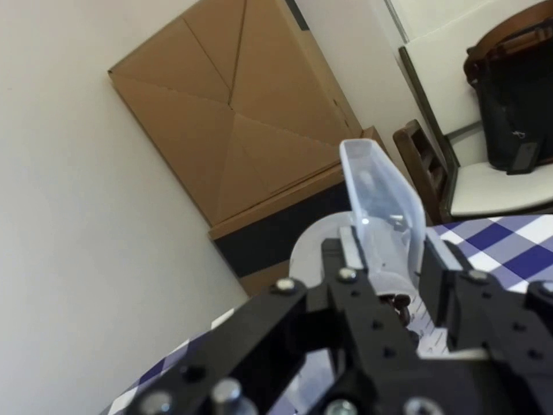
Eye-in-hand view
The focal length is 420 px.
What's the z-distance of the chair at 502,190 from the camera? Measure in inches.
39.9 in
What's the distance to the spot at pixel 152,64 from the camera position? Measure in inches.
46.7 in
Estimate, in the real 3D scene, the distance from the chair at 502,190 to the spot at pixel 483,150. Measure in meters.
0.328 m
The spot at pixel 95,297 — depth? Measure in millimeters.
910 mm
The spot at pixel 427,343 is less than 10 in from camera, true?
no
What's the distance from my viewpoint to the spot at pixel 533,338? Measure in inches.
3.6 in
